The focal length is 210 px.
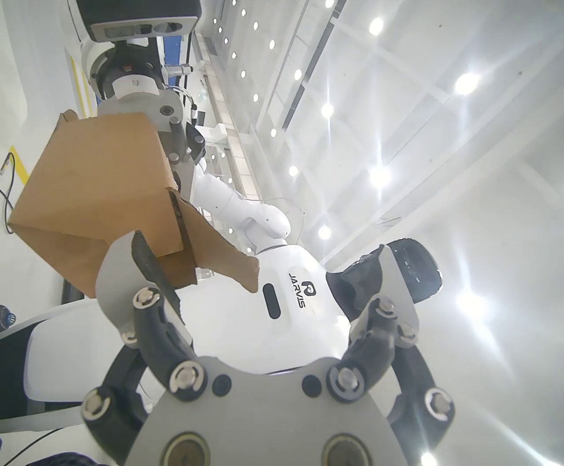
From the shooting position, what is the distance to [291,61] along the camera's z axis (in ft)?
16.964

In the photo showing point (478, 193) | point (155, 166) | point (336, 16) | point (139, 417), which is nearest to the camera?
point (139, 417)

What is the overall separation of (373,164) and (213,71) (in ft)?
21.892

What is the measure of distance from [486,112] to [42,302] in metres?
5.505

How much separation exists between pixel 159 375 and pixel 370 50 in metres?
5.468

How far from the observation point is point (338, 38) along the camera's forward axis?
4.159 meters

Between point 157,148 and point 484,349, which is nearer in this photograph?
point 157,148

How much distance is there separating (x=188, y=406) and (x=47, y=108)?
8.382 feet

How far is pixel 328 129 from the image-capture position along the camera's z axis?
4759 millimetres

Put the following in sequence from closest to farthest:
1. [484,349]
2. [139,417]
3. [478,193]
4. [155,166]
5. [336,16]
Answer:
1. [139,417]
2. [155,166]
3. [484,349]
4. [478,193]
5. [336,16]

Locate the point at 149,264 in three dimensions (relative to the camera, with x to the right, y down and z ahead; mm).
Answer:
(-54, 13, 94)

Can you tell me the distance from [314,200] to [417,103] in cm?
272.0

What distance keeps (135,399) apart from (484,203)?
431.4cm

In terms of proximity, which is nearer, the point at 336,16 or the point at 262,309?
the point at 262,309

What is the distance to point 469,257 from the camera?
9.876 feet

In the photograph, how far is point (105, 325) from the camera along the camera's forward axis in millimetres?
375

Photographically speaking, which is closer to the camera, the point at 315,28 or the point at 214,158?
the point at 315,28

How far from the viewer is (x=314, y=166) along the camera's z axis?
526.5cm

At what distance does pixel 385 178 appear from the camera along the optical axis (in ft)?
13.543

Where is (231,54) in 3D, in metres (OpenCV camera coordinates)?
(-1.245, -5.910, 6.586)

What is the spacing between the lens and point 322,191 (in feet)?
16.879

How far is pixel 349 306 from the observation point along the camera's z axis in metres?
0.530

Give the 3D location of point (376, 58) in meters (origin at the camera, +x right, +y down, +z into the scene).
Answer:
(1.992, -3.319, 3.724)
